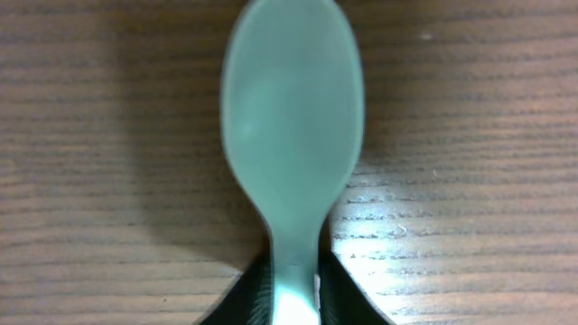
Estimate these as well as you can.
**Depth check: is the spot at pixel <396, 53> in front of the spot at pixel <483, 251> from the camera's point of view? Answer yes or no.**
yes

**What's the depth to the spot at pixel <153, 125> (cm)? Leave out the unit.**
7.6

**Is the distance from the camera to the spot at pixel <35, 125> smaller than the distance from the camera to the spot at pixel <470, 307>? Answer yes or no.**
yes

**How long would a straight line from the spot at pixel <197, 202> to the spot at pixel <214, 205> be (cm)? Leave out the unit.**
0.5

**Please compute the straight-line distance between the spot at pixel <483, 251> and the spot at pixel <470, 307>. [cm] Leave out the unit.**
2.5

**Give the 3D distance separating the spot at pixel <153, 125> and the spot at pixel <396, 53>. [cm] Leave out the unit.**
6.4

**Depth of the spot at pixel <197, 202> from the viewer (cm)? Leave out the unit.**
8.5

